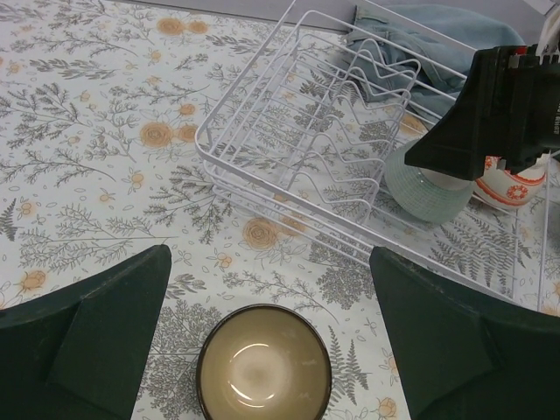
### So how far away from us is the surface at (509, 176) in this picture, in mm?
416 mm

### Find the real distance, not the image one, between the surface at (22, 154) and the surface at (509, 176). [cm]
57.9 cm

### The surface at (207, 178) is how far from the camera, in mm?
415 mm

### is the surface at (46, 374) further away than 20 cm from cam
no

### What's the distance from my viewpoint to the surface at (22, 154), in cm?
38.9 cm

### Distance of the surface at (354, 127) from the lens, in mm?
487 mm

